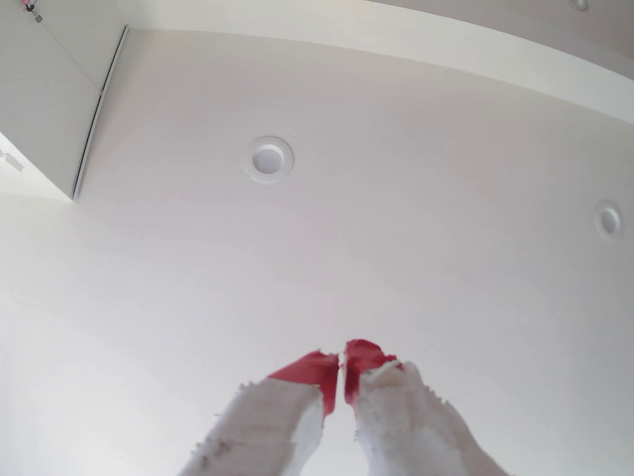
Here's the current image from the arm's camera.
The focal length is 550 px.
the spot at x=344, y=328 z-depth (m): 0.404
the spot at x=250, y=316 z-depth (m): 0.405
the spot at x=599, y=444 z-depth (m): 0.391
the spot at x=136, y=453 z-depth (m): 0.378
